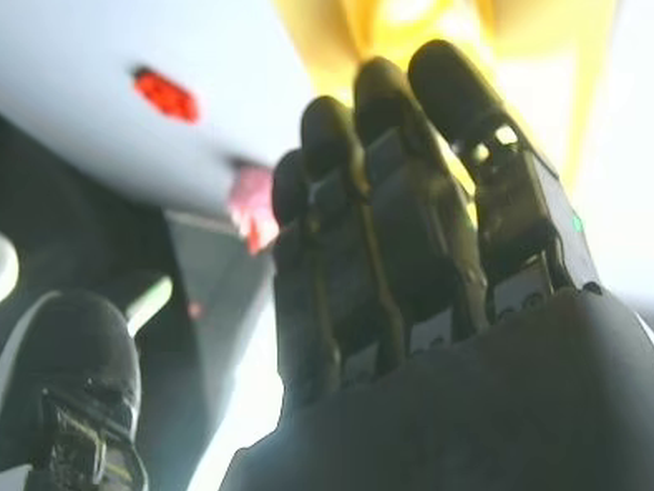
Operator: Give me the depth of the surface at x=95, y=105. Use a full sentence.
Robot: From where the picture was taken, the surface at x=95, y=105 is about 49.2 centimeters away.
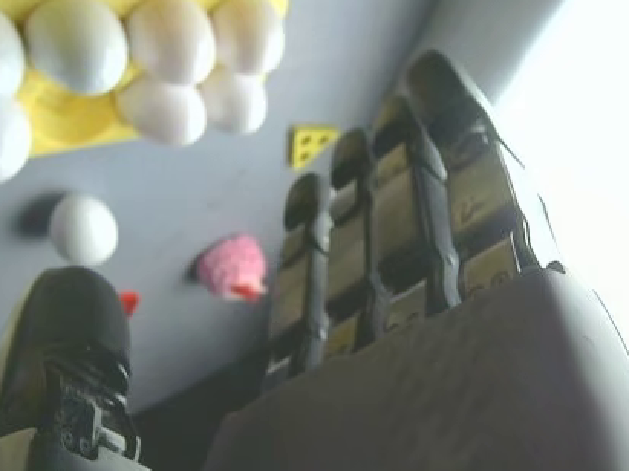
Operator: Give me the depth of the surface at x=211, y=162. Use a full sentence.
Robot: From where the picture was taken, the surface at x=211, y=162 is about 39.8 centimeters away.
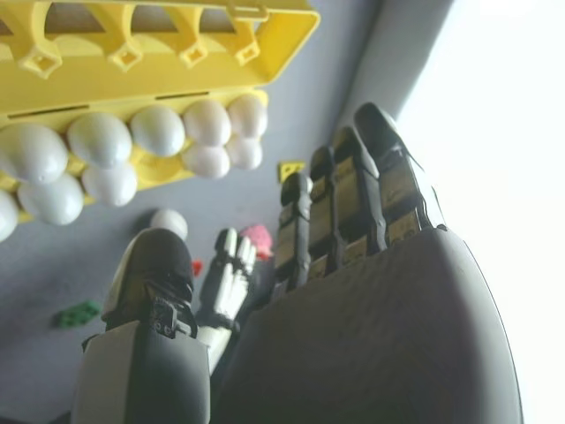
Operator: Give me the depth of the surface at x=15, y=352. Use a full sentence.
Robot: From where the picture was taken, the surface at x=15, y=352 is about 37.4 centimeters away.
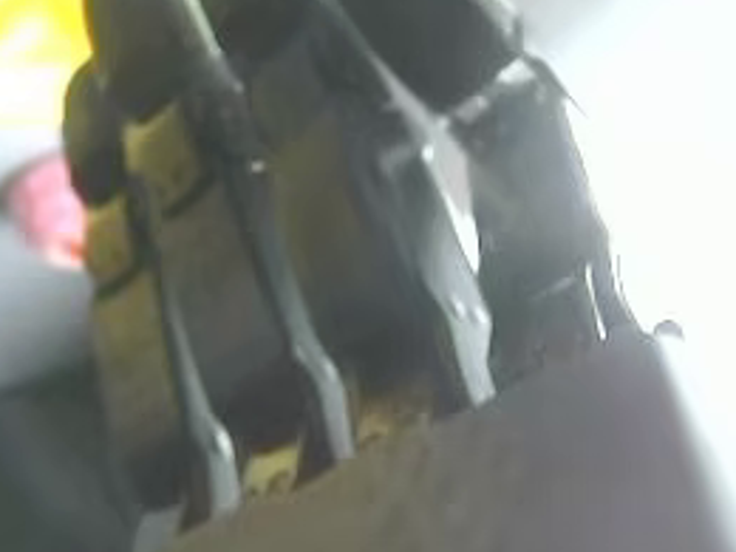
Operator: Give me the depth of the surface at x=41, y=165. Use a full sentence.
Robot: From where the picture was taken, the surface at x=41, y=165 is about 46.4 centimeters away.
